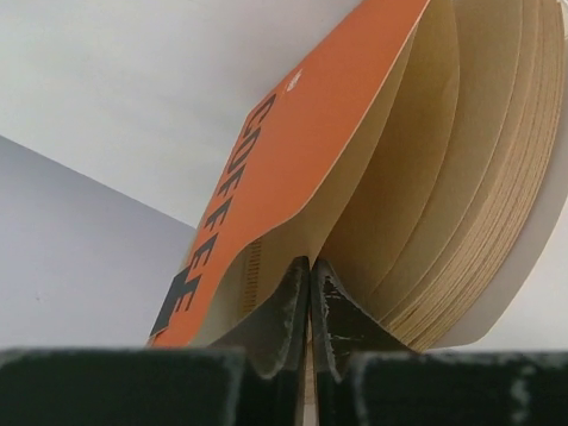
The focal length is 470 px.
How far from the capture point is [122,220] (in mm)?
385

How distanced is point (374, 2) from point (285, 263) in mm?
85

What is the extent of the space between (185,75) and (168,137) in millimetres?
53

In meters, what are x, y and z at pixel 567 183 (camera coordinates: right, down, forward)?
(0.075, -0.008, 0.117)

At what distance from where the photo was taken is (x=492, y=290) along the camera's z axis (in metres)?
0.12

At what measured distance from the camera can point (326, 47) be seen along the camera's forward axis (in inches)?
6.47

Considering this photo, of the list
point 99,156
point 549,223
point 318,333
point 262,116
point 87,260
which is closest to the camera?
point 318,333

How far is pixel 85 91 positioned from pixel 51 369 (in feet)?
0.90

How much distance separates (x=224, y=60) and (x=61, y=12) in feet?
0.30

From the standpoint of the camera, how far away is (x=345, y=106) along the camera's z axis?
0.11 m

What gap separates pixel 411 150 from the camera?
13.3cm

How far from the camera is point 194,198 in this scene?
1.015ft

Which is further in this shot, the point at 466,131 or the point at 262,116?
the point at 262,116

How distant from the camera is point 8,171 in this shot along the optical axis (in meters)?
0.40

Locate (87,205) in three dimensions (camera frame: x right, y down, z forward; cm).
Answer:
(-15.9, -0.6, 38.9)

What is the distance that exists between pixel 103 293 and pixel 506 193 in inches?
12.16

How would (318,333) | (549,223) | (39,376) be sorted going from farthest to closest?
(549,223), (318,333), (39,376)

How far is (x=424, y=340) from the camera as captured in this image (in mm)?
127

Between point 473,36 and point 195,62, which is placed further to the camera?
point 195,62

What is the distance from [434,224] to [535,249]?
1.07 inches

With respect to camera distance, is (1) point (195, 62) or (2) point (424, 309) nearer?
(2) point (424, 309)

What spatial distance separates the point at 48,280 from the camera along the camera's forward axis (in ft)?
1.16

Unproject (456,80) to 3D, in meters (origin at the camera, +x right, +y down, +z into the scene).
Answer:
(0.049, -0.038, 0.129)
